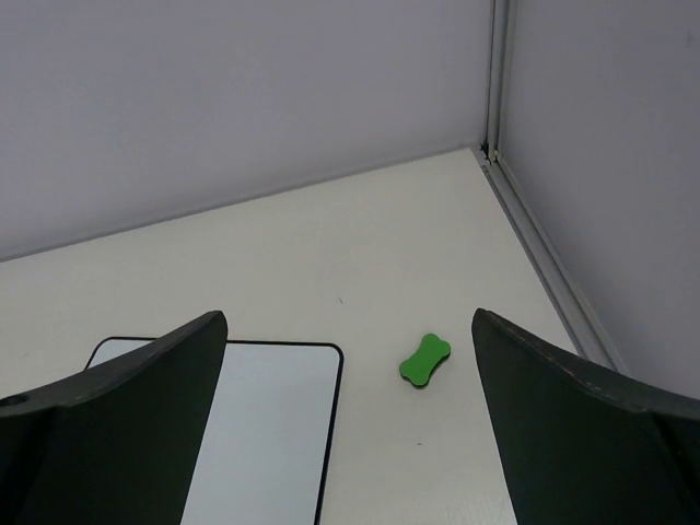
(1) Estimate the distance between the camera and the spot at pixel x=480, y=346.
Solution: Roughly 5.6in.
(2) Is there a whiteboard in this image? Yes or no?
Solution: Yes.
(3) Work out how far the spot at pixel x=444, y=153 is from the camera's viewpoint.
Solution: Roughly 33.0in.
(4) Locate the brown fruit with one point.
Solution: I can't see the brown fruit here.
